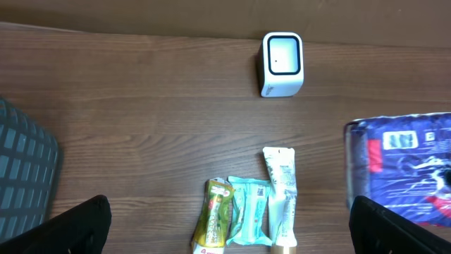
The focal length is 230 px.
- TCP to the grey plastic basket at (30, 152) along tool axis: 21.2 centimeters.
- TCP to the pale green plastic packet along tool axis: 27.7 centimeters.
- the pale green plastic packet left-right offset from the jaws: 5.1 centimeters to the right.
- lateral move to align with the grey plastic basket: 28.8 centimeters to the left.
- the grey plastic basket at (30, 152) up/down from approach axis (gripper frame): 10.6 centimeters down.
